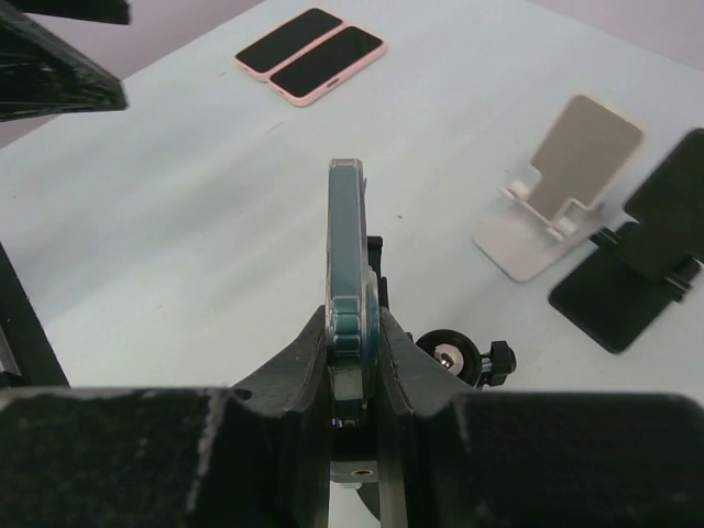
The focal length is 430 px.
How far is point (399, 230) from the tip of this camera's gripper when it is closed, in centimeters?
27.2

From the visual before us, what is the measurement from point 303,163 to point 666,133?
376mm

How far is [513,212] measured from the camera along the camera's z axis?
0.40 meters

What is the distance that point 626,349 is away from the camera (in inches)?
12.85

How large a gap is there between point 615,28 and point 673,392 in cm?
43.7

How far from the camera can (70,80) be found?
0.19 m

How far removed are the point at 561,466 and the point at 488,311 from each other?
34.5 cm

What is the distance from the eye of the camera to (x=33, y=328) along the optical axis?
0.41 m

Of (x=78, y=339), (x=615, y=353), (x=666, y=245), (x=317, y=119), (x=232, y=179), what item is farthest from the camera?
(x=317, y=119)

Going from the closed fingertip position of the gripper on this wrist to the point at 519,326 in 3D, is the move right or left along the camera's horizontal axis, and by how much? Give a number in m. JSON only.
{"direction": "right", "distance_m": 0.134}

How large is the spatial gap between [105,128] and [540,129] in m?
0.53

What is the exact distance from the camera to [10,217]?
0.49 meters

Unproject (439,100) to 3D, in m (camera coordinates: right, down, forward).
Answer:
(0.095, -0.193, 0.497)

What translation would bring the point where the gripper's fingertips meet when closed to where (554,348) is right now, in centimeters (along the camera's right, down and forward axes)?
(15.8, 4.8, 18.9)

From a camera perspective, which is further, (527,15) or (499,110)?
(527,15)

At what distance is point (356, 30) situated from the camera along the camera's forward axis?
570 mm

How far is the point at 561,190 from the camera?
1.106 ft

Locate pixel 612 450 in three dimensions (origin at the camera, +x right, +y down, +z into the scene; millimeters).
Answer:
(19, 14, 31)

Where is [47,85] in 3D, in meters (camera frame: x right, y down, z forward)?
(-0.135, -0.079, 0.185)

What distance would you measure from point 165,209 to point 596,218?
1.415 ft

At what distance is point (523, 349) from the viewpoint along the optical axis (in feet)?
1.12

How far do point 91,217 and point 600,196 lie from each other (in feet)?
1.63

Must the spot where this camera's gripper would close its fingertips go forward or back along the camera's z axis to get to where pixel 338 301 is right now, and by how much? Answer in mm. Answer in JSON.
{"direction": "back", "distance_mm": 41}

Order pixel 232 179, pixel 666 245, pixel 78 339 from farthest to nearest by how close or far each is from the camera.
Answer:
1. pixel 232 179
2. pixel 78 339
3. pixel 666 245

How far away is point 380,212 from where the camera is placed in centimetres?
42.6

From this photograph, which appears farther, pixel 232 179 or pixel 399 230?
pixel 232 179

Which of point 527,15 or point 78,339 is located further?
point 527,15
